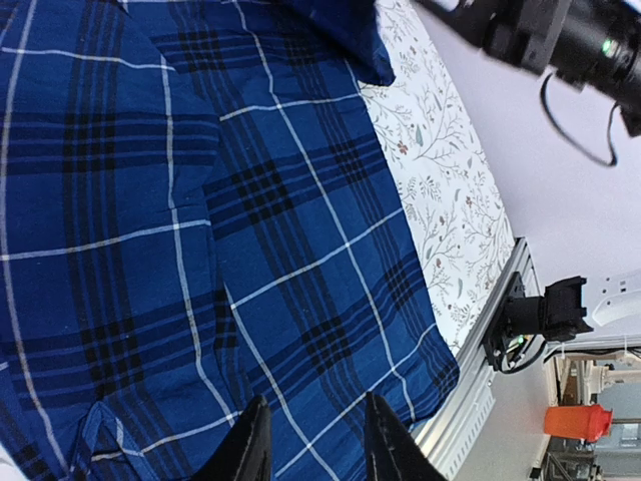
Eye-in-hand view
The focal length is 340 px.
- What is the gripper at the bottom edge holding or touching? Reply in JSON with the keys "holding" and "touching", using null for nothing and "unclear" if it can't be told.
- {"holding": null, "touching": "unclear"}
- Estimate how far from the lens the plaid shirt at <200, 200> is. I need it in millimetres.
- 207mm, roughly.
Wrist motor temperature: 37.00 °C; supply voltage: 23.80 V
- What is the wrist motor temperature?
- The wrist motor temperature is 37.00 °C.
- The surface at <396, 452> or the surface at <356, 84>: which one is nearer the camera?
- Looks like the surface at <396, 452>.
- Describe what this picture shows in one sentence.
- A dark blue plaid garment is spread out on a white surface with a thin grey leafy pattern, with black gripper fingers at the bottom edge and blurry dark equipment at the top right.
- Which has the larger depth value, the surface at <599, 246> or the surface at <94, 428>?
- That's the surface at <599, 246>.
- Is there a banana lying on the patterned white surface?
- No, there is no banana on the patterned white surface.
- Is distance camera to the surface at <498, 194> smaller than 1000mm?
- yep
